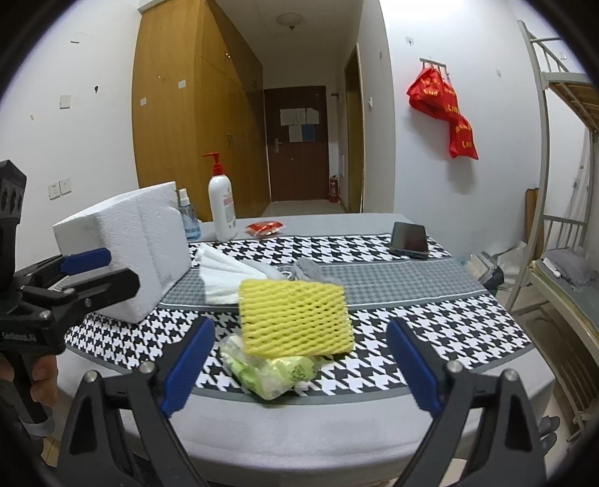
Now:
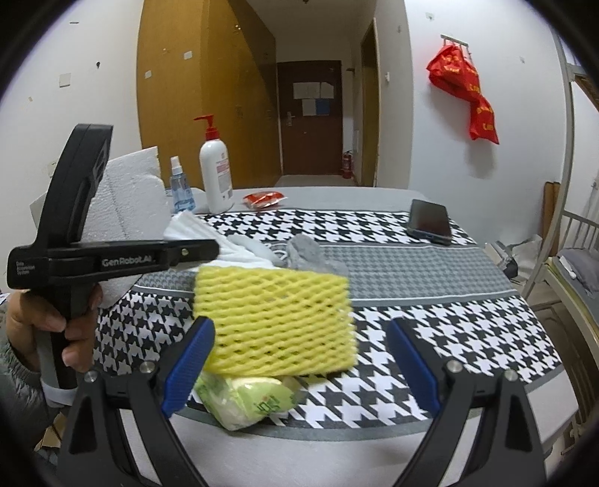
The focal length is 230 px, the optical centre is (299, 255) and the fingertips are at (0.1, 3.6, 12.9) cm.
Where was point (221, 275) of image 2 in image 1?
[259, 285]
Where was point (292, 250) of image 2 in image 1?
[298, 270]
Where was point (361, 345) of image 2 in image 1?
[357, 336]
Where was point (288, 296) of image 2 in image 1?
[304, 299]
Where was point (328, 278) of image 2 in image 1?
[330, 287]
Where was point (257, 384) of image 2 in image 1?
[288, 359]
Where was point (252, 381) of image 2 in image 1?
[284, 358]
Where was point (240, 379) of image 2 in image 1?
[274, 358]
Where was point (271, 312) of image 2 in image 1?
[294, 310]
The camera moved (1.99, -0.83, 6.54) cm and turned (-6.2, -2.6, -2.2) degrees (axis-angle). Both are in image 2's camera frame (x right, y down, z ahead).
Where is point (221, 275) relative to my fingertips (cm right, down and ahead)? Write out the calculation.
In image 1: (259, 285)
Lens distortion: too large to triangulate
Depth ~ 13.3 cm
Right of the camera ~ -4.8 cm
Down from the camera ~ 1.3 cm
From the fingertips = (right, down, depth) - fingertips = (-4.8, 1.3, 13.3) - (0.1, 3.6, 12.9) = (-4.9, -2.3, 0.4) cm
Between the fingers? no
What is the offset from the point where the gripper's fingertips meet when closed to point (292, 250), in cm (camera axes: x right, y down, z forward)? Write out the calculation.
In image 1: (298, 270)
Lens distortion: small
Corrected for the turn = (298, 270) rotated by (6.2, 2.6, 2.2) degrees = (308, 245)
Parallax in x = 308 - 292 = 16 px
Pixels from centre = 308 - 299 = 9 px
Depth = (focal length * move right - pixels from centre * move ahead) / parallax = (230 * 1.99 - 9 * 6.54) / 16 = (457.7 - 58.86) / 16 = 398.84 / 16 = 24.9 cm
Right of the camera = (x - centre x) * depth / focal length = (292 - 299) * 24.9 / 230 = -0.8 cm
Down from the camera = (y - centre y) * depth / focal length = (250 - 255) * 24.9 / 230 = -0.5 cm
From the fingertips = (right, down, depth) - fingertips = (-0.8, -0.5, 24.9) - (0.1, 3.6, 12.9) = (-0.9, -4.1, 12.0) cm
Between the fingers? no
